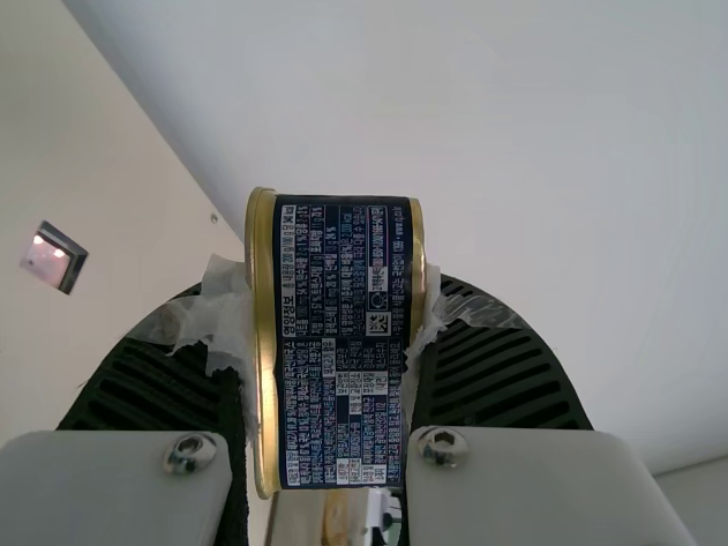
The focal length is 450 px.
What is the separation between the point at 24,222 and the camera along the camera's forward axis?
0.411 m

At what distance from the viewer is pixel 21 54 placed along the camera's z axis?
406 mm

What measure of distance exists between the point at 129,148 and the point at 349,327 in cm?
53.9

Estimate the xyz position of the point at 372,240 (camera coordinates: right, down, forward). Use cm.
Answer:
(0.2, -0.8, 11.1)

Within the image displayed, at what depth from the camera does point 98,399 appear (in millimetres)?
81

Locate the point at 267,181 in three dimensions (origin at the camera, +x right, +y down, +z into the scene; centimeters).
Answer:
(-15.5, -14.6, 71.9)

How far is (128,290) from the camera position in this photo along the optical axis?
54.1 centimetres

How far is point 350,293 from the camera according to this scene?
112 mm

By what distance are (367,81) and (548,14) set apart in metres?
0.215

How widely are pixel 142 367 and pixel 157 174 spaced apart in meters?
0.572

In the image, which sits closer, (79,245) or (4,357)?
(4,357)

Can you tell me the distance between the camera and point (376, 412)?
11.9 cm

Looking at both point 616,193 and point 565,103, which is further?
point 616,193

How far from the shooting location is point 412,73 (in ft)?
1.783

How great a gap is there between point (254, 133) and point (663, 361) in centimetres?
98.4

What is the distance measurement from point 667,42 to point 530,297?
0.478 meters

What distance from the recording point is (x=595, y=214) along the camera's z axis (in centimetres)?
69.4

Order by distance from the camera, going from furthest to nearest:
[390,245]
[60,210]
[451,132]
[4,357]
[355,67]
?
[451,132]
[355,67]
[60,210]
[4,357]
[390,245]

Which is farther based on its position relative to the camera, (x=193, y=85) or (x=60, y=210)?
(x=193, y=85)

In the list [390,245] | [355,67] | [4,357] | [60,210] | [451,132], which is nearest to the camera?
[390,245]

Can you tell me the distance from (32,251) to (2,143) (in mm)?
97

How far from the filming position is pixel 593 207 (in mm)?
684

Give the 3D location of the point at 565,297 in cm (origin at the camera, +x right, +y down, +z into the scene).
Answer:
(38.3, 4.6, 85.1)
